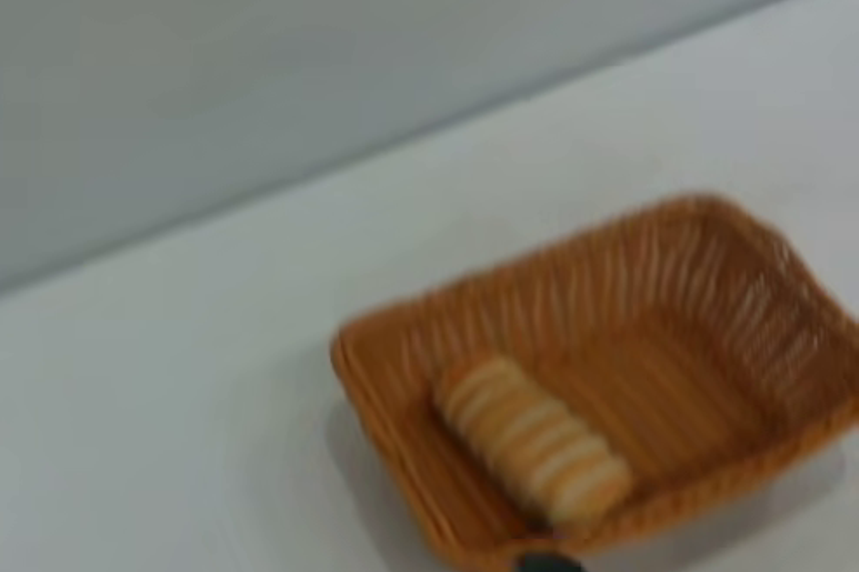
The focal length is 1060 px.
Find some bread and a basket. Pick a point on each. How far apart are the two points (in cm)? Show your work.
Bread: at (531, 444), depth ≈ 63.9 cm
Basket: at (719, 287), depth ≈ 72.0 cm
Gap in the image plane ≈ 17.4 cm
Depth gap = 72.0 − 63.9 = 8.1 cm
Straight-line distance = √(gap in the image plane² + depth gap²) = √(17.4² + 8.1²) = 19.2 cm
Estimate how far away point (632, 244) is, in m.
0.71
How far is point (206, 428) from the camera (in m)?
0.73
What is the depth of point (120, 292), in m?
0.81
